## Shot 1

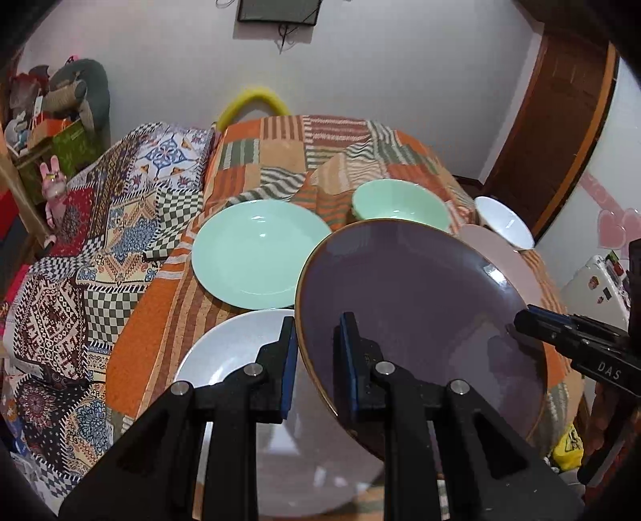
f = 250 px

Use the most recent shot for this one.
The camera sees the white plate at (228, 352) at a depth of 20.5 cm.
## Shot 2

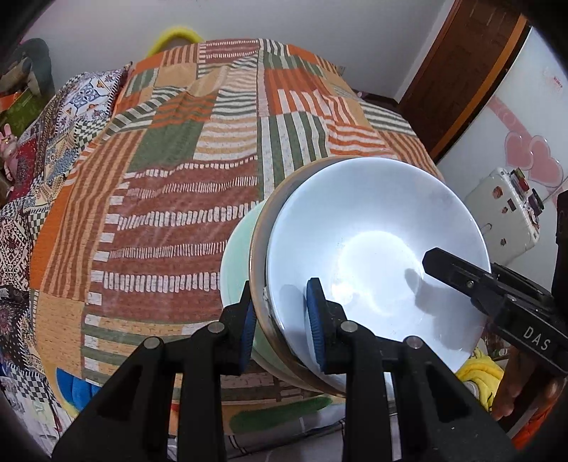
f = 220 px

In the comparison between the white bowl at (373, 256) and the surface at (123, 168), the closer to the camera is the white bowl at (373, 256).
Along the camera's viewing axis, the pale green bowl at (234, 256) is 15.0 cm out.
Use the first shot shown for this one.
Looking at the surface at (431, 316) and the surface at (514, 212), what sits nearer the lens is the surface at (431, 316).
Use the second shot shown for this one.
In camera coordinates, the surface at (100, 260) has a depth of 17.4 cm.
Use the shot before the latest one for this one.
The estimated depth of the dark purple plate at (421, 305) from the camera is 15.2 cm.
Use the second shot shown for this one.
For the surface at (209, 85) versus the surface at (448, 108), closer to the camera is the surface at (209, 85).
